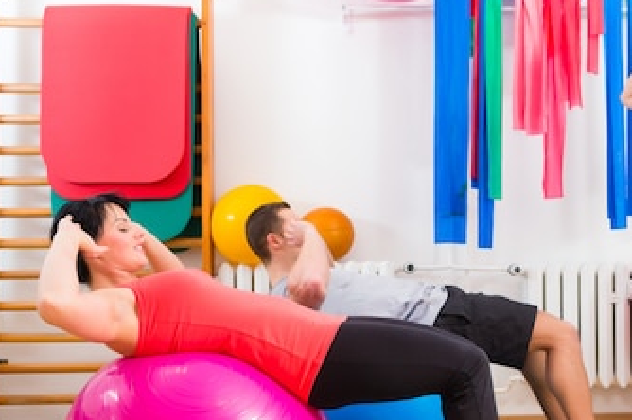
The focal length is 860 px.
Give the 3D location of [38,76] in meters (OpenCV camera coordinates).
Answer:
(-1.20, -0.57, 3.93)

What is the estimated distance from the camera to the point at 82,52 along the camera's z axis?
358 cm

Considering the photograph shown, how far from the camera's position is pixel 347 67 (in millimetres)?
3887

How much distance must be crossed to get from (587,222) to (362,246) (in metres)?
1.02

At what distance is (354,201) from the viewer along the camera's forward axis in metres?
3.84

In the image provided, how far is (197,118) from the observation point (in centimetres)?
376

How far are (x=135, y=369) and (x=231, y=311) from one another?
22cm

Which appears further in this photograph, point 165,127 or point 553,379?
point 165,127

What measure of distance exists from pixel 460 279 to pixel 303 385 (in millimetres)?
2084

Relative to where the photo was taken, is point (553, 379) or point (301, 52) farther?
point (301, 52)

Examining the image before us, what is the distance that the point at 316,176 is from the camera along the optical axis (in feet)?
12.6

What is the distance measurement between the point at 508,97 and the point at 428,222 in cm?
65

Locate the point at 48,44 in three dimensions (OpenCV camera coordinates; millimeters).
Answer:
(-1052, -649, 3588)

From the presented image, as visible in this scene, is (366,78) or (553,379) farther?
(366,78)

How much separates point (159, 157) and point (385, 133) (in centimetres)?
99

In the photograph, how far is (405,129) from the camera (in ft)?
12.7

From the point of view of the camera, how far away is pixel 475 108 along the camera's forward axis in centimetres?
347

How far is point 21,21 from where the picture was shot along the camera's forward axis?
3.67 m

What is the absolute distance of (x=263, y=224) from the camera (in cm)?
243

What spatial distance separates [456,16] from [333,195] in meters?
0.93

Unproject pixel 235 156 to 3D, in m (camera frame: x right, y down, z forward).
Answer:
(-0.35, -0.23, 3.87)
